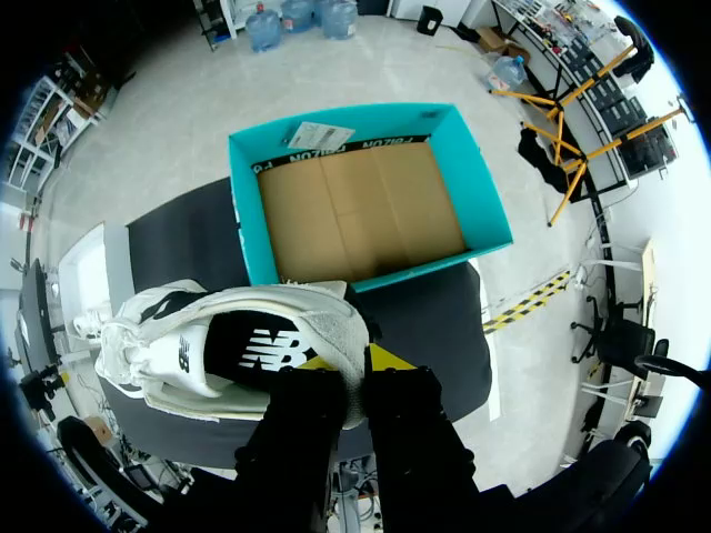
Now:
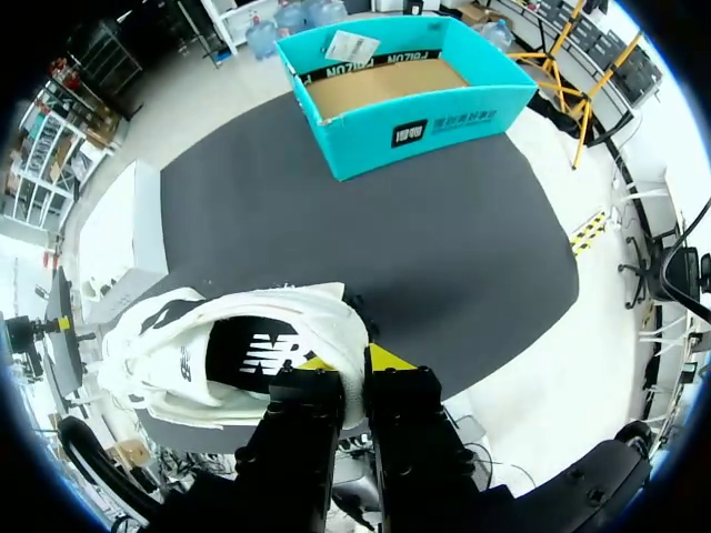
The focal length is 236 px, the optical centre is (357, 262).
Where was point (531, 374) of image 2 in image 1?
hidden
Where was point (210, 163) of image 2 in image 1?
[172, 238]
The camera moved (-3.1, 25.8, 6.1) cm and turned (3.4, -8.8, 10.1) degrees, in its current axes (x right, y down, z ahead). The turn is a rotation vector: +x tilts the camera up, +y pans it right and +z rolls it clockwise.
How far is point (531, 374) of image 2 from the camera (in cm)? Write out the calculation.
In image 1: hidden, so can't triangulate
Estimated depth: about 100.5 cm
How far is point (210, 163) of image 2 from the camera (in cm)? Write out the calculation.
In image 1: (172, 238)
Lens distortion: too large to triangulate
Estimated depth: about 41.3 cm
